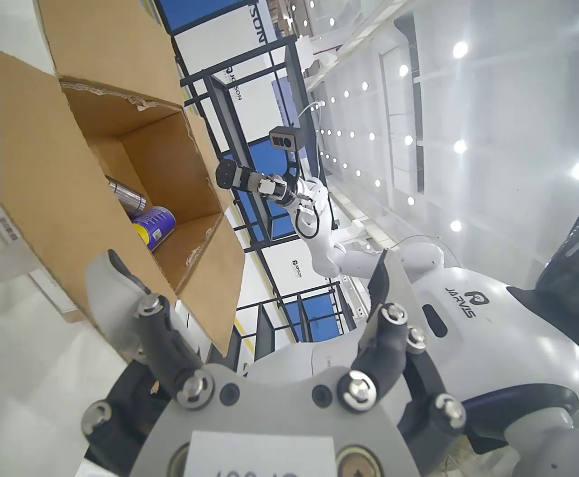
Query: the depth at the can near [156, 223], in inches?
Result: It's 15.5 in away.
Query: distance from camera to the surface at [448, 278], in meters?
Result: It's roughly 0.420 m from the lens.
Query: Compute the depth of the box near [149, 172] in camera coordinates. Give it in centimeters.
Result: Estimated at 47.0 cm.
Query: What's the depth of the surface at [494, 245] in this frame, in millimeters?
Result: Maybe 4133 mm.
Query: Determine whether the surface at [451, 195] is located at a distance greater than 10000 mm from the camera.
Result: no
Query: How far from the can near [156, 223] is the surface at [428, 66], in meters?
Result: Around 5.965 m, point to point.
